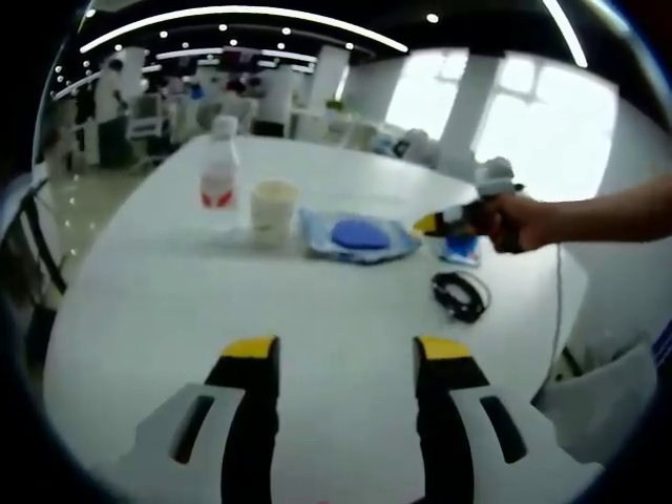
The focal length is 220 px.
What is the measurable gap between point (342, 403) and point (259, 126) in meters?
2.781

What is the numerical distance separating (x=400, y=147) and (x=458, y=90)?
1.387 metres

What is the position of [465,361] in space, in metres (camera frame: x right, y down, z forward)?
(0.053, 0.050, 0.078)

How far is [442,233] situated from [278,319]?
27.5 centimetres

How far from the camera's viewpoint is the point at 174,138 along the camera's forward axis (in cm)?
210.1

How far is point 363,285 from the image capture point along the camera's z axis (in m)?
0.303

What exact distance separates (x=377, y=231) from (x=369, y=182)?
324 millimetres

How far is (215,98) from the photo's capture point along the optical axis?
57.34 inches

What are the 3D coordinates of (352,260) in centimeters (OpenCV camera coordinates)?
(1.2, 2.1, 33.8)

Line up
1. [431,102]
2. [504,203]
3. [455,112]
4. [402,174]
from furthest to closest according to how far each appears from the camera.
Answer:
1. [431,102]
2. [455,112]
3. [402,174]
4. [504,203]

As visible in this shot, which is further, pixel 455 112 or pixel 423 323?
pixel 455 112

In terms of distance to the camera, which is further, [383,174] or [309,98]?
[309,98]

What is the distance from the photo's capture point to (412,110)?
3347 mm

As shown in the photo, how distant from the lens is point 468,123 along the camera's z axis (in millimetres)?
2268

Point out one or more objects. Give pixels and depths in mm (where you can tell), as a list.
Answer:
- coiled black cable [462, 294]
- white tabletop [158, 315]: 168 mm

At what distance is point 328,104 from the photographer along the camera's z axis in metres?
3.023

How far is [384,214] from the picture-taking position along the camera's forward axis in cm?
50.9

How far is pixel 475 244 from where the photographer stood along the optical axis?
447 millimetres
